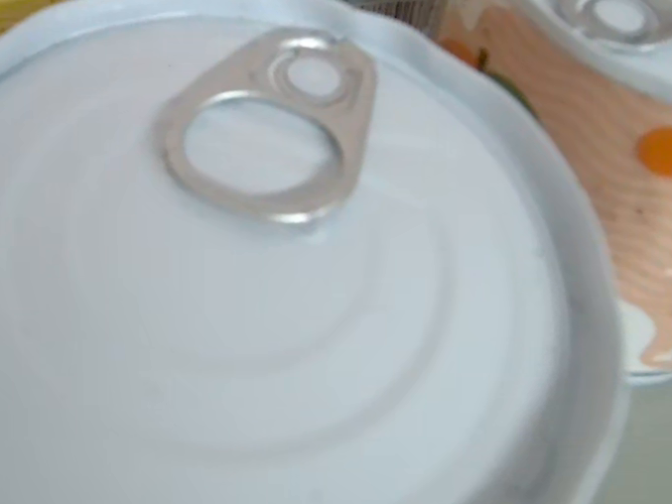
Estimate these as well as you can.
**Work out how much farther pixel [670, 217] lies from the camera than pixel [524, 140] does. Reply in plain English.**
Looks like 2.1 centimetres.

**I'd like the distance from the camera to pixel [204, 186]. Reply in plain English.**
It's roughly 6.6 centimetres from the lens.

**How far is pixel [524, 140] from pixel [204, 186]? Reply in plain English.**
Straight line: 3.9 centimetres.

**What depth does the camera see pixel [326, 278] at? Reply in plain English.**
Maybe 6.5 centimetres.

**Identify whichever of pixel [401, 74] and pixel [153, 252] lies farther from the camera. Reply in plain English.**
Looks like pixel [401, 74].

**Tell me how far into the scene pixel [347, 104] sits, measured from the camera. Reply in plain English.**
I'd say 7.7 centimetres.

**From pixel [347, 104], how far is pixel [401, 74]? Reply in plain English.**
Roughly 1.0 centimetres.

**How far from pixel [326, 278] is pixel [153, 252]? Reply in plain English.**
Somewhere around 1.7 centimetres.

